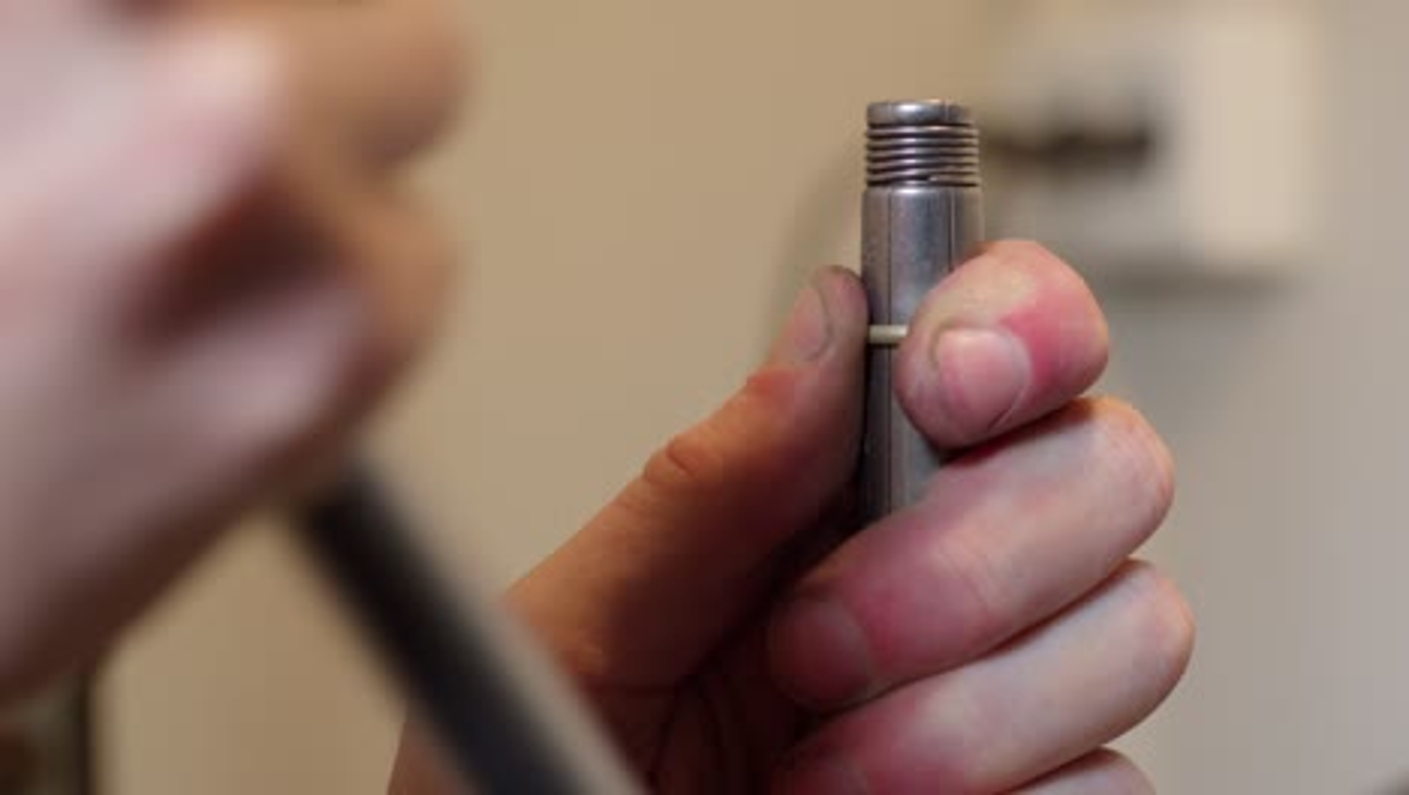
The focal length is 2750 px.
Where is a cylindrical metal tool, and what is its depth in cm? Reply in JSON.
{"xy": [907, 269], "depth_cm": 35.7}
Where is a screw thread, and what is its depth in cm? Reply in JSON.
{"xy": [922, 146], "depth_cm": 34.9}
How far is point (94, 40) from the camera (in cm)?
21.6
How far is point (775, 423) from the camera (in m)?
0.382
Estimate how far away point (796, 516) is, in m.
0.390
